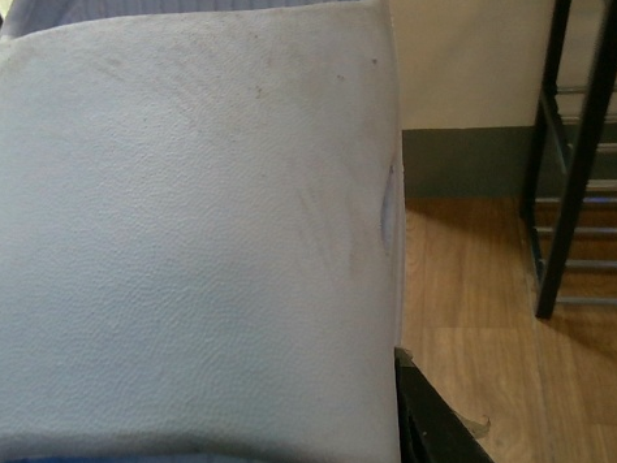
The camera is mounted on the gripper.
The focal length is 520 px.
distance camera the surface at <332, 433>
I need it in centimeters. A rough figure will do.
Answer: ~7 cm
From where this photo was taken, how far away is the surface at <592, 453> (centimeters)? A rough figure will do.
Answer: ~49 cm
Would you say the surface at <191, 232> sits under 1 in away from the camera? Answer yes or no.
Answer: no
